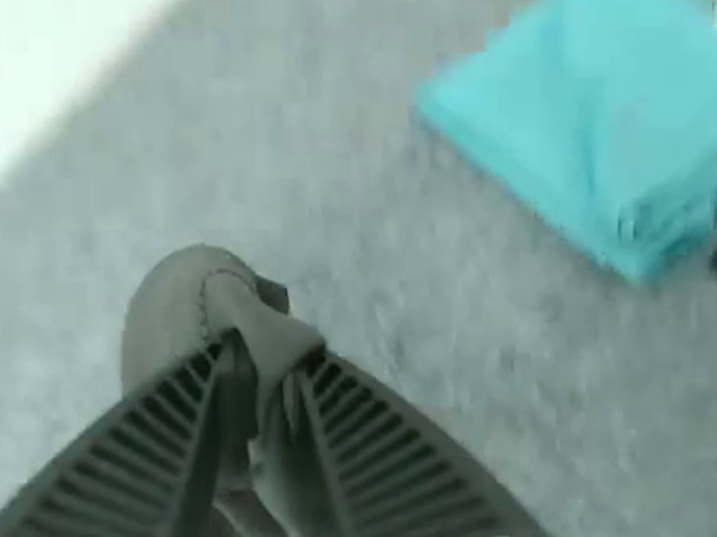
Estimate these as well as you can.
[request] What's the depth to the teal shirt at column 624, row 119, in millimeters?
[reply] 389
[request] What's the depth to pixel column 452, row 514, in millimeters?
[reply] 89
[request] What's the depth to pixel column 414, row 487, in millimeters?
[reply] 93
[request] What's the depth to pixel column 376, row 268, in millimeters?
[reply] 407
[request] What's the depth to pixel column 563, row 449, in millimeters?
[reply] 348
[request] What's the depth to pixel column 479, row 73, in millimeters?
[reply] 432
